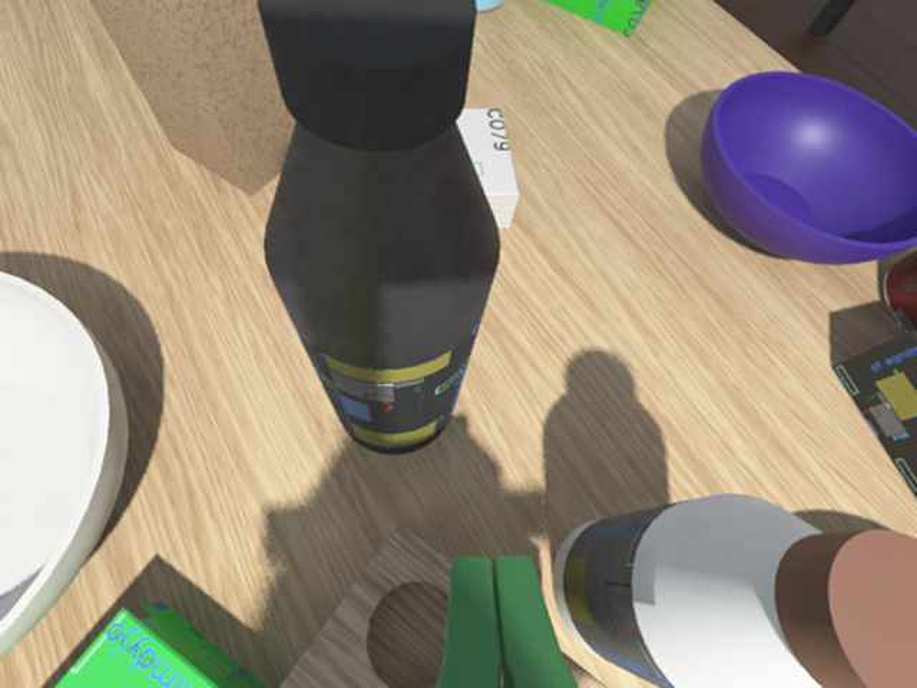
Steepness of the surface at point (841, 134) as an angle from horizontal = 62 degrees
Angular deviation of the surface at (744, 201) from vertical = 8 degrees
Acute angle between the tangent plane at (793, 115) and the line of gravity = 30 degrees
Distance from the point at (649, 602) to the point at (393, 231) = 107 mm
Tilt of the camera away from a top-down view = 26 degrees
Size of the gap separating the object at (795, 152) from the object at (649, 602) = 157 mm
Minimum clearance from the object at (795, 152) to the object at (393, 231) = 168 mm
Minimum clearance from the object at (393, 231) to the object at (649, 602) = 70 mm
